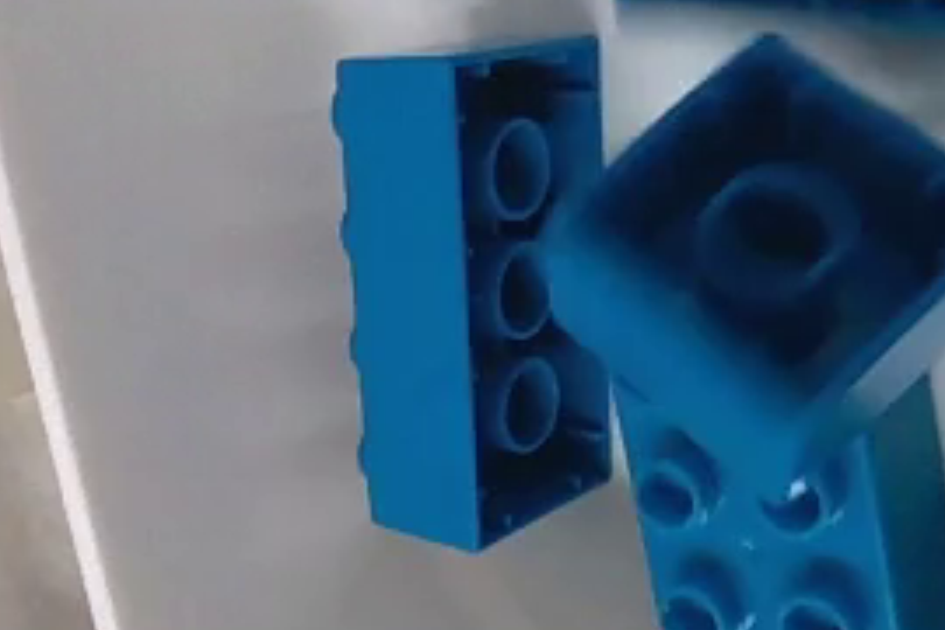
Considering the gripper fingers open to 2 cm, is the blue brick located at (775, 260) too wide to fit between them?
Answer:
Yes.
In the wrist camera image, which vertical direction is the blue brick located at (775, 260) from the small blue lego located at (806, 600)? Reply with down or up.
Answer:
Up.
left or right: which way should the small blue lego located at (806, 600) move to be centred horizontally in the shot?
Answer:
Left.
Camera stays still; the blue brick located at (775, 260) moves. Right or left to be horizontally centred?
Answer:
Left.
